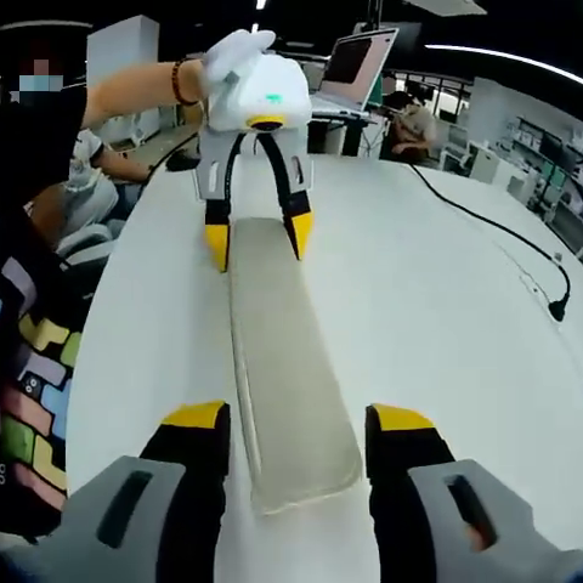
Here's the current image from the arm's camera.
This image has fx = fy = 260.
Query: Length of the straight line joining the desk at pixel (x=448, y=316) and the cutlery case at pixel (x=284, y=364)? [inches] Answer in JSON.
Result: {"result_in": 7.3}
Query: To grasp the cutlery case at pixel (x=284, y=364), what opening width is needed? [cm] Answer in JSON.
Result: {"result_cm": 5.1}
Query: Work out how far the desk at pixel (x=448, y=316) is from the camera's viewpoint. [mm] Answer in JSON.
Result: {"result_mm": 229}
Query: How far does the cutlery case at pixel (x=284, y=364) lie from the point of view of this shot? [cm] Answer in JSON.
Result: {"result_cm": 13.6}
